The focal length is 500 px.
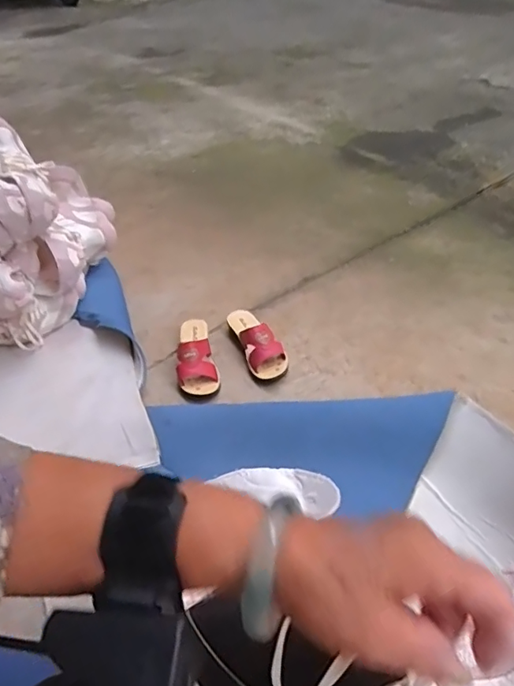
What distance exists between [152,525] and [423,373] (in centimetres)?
95.7

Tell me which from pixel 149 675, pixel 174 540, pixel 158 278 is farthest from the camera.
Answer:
pixel 158 278

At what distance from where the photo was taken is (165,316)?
1.271m

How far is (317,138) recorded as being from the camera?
1.977m

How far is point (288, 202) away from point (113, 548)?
1.506 meters

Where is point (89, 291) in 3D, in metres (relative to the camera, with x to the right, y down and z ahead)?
(-0.416, -0.128, 1.254)

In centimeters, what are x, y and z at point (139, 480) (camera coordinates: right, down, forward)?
(-5.8, 6.9, 25.2)

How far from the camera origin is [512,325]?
1174mm

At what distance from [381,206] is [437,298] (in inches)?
18.70

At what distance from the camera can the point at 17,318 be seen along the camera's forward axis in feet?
3.681

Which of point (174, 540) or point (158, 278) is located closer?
point (174, 540)

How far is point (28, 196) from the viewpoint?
1.010 metres

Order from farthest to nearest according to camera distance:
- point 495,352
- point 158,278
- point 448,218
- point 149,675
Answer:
point 448,218
point 158,278
point 495,352
point 149,675

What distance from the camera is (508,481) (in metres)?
0.786

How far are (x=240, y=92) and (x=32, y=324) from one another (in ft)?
5.316

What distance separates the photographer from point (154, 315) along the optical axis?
1.263 m

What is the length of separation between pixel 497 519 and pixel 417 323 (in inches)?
20.93

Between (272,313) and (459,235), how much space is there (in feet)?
2.022

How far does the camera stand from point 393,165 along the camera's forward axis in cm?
183.3

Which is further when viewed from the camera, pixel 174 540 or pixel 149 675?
pixel 149 675

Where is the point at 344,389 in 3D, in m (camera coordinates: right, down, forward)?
(0.180, 0.097, 1.046)

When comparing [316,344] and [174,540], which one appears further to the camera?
[316,344]

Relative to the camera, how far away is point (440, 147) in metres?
1.887
